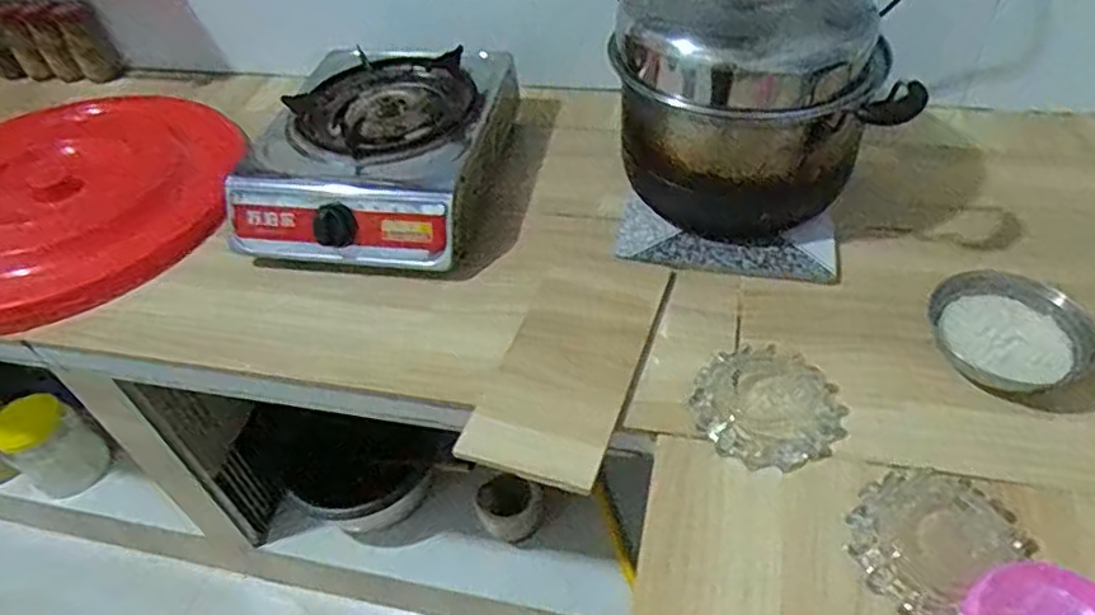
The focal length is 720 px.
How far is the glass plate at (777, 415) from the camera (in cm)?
66.4
